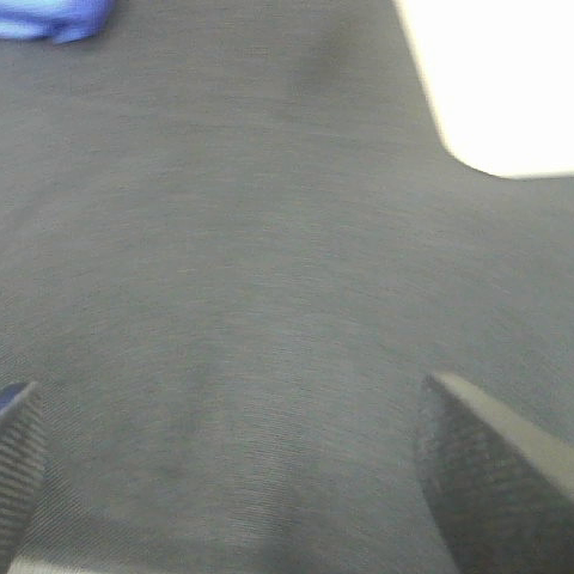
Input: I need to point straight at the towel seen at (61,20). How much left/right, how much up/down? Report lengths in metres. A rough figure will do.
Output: 0.11 m to the left and 0.08 m up
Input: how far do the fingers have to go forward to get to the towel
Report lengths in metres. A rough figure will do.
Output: around 0.38 m
